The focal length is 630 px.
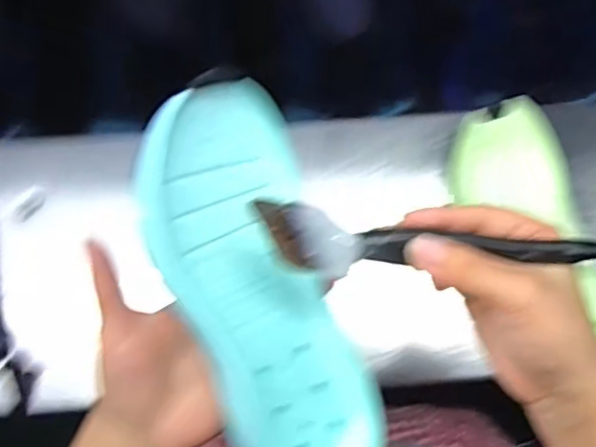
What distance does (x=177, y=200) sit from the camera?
1.035 feet

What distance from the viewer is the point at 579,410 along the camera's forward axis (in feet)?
0.92

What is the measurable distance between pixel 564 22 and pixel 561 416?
1.603 feet

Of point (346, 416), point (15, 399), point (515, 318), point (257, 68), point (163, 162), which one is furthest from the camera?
point (257, 68)

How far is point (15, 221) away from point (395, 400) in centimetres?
38.4

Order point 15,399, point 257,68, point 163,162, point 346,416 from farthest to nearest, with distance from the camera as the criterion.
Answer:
point 257,68, point 15,399, point 346,416, point 163,162

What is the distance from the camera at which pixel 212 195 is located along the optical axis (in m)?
0.33

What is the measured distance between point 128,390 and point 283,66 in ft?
1.36

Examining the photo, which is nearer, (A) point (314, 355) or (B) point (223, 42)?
(A) point (314, 355)

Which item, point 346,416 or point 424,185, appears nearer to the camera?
point 346,416

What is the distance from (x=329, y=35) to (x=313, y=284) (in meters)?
0.38

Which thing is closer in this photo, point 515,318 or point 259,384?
point 515,318

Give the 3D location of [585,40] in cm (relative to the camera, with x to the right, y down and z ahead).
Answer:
(30.5, -19.3, 64.3)

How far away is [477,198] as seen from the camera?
520 mm

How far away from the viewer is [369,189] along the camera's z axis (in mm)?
571

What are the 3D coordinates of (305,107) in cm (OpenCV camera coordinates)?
(0.8, -11.7, 64.0)

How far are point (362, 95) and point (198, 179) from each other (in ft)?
1.19

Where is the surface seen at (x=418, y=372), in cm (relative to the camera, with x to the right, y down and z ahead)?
(11.0, 13.6, 56.2)

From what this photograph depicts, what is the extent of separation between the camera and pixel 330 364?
34.7 centimetres

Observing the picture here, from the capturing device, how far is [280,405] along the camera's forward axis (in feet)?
1.09

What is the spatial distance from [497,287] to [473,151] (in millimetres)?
270

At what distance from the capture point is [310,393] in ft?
1.11

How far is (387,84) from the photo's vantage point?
2.138 ft
